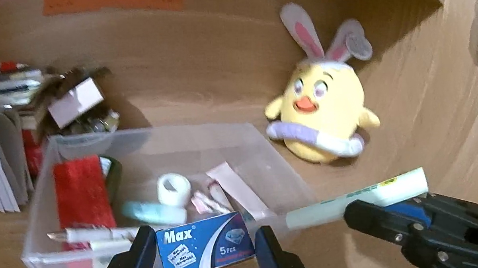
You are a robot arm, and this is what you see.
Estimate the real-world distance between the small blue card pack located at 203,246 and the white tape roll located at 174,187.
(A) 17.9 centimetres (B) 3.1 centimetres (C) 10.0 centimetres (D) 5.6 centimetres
A
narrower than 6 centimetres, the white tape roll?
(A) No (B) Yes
B
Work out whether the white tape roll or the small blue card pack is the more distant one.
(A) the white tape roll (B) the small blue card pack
A
